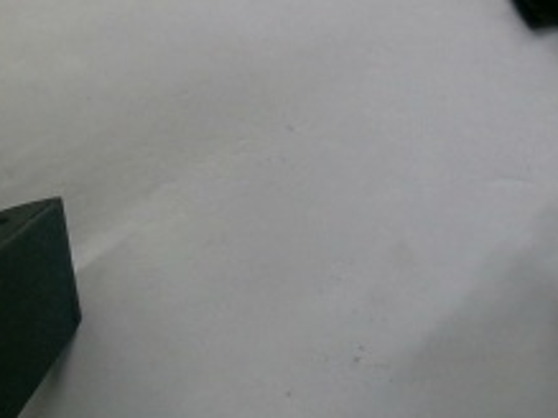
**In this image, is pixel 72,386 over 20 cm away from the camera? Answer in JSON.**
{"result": false}

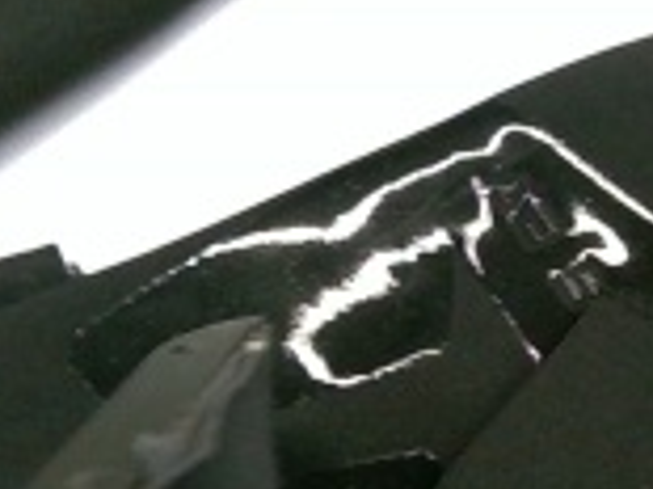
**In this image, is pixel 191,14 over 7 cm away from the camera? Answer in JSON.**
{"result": true}

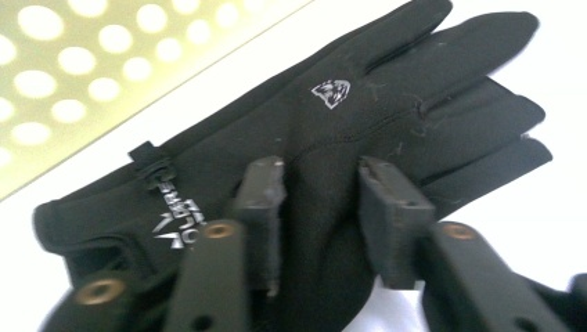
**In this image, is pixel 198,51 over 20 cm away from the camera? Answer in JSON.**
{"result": false}

